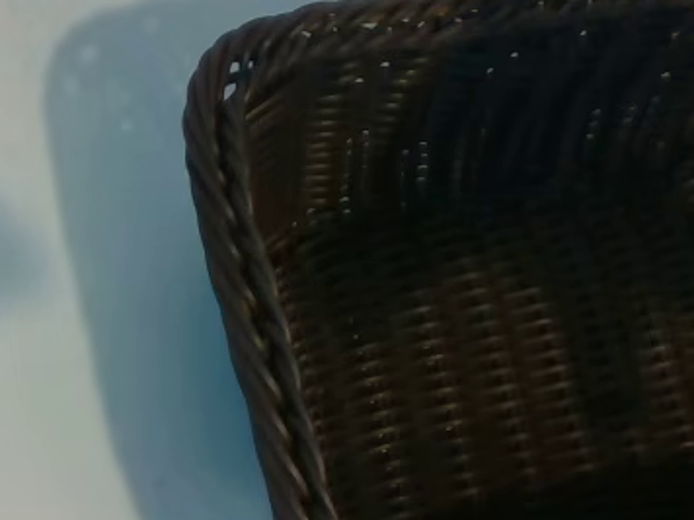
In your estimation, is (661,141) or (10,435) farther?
(661,141)

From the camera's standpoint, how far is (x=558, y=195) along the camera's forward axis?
1.257ft

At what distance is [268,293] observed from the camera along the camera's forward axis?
0.867 ft

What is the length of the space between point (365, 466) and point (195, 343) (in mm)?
70

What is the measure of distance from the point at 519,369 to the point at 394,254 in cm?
5.9

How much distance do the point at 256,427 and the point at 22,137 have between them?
0.147 meters

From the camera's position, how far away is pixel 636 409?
1.205 ft

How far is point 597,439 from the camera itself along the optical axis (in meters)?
0.359

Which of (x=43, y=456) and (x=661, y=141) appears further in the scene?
(x=661, y=141)

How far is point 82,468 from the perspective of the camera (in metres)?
0.317

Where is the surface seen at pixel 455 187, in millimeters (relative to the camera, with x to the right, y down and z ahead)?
(38, -26, 368)

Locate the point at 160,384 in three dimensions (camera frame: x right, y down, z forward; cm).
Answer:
(-6.2, 4.2, 33.3)

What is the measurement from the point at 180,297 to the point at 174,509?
0.071m

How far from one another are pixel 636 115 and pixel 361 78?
0.118m

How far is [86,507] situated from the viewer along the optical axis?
1.028 feet

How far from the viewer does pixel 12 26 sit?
35.3cm

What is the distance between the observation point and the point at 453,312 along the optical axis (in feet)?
1.170

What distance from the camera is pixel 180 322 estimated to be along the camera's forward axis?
0.341 m

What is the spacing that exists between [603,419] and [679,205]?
3.59 inches

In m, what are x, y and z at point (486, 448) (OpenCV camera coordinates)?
(0.047, 0.064, 0.346)
